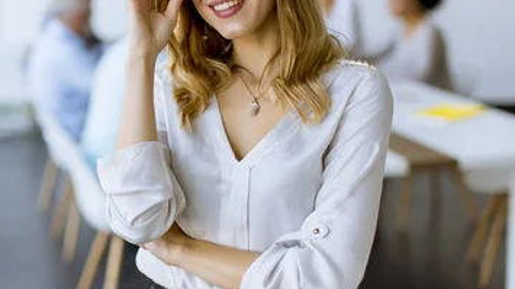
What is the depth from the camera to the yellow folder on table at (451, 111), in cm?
479.7
